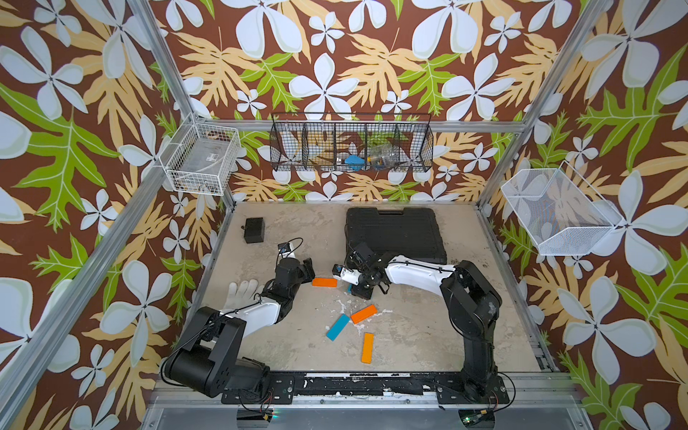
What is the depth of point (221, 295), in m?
0.939
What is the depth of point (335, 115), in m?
0.939
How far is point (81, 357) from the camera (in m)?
0.538
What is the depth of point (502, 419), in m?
0.714
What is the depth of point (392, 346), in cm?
84.1
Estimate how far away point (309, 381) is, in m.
0.774
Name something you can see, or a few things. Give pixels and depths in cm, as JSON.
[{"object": "teal block", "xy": [336, 328], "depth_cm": 86.8}, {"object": "white mesh basket", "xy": [560, 214], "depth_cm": 81.5}, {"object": "small black box", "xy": [254, 227], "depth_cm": 109.6}, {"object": "white wire basket", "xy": [200, 159], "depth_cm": 86.6}, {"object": "black plastic tool case", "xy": [417, 230], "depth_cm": 103.7}, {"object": "blue object in basket", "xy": [357, 163], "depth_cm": 95.8}]
